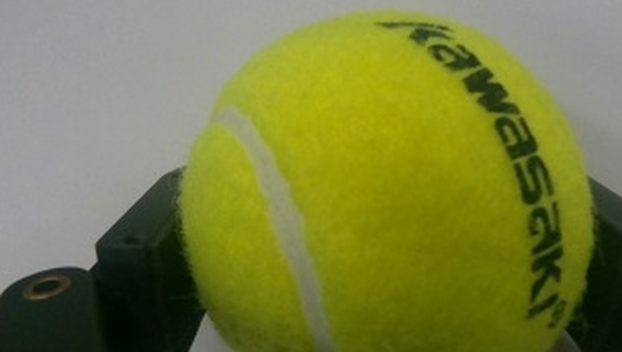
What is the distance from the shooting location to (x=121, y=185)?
0.452 feet

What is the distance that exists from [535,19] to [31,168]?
16.4cm

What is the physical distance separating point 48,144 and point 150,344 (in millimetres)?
106

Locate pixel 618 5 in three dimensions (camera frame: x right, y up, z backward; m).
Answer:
(0.090, 0.050, -0.127)

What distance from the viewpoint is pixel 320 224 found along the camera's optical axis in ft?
0.144

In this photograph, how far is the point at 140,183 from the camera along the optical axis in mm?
136

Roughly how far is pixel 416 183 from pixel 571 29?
0.379 feet

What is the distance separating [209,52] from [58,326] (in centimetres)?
11.2

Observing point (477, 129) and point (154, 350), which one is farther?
point (154, 350)

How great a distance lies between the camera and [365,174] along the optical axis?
43 mm

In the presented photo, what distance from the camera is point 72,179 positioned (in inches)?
5.63

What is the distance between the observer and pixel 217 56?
15.3 cm

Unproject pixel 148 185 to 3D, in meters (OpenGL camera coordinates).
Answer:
(-0.048, -0.003, -0.135)

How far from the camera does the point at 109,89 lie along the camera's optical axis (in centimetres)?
15.7

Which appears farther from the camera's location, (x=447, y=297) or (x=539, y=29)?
(x=539, y=29)

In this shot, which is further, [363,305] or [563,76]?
[563,76]

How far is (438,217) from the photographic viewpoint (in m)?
0.042

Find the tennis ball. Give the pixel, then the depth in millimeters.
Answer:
[385,209], 43 millimeters
